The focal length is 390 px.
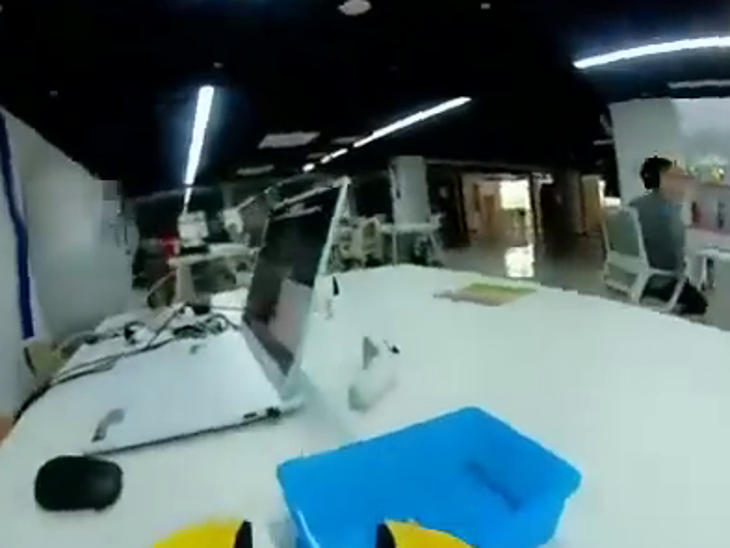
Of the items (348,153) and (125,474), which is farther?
(348,153)

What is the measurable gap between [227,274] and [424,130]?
3109mm

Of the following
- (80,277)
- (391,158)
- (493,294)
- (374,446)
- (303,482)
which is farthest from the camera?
(391,158)

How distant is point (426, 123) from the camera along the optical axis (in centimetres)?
475.8

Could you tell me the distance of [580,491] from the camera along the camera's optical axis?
240mm

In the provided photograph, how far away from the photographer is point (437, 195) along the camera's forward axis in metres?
4.841

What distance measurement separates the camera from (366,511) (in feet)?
0.789

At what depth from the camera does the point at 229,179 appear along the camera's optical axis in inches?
207.94

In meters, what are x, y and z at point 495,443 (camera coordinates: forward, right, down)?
(0.265, 0.102, 0.122)

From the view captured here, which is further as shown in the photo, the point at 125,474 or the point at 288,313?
the point at 288,313

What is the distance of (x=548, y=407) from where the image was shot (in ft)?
1.240

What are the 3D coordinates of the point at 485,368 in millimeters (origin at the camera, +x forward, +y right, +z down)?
(500, 165, 122)

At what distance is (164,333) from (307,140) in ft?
15.191

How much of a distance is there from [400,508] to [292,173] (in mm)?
5304

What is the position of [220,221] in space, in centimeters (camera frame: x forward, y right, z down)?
(527.9, -202.0, -78.5)

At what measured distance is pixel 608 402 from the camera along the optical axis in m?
0.370

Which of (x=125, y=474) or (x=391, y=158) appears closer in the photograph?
(x=125, y=474)

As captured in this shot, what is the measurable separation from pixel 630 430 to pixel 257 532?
0.362 meters

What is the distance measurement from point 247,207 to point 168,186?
1.297 m

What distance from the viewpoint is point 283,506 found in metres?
0.257

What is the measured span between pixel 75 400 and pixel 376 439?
0.499 m

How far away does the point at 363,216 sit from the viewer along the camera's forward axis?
16.839ft

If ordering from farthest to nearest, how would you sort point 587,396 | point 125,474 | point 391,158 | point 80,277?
point 391,158 > point 80,277 > point 587,396 > point 125,474
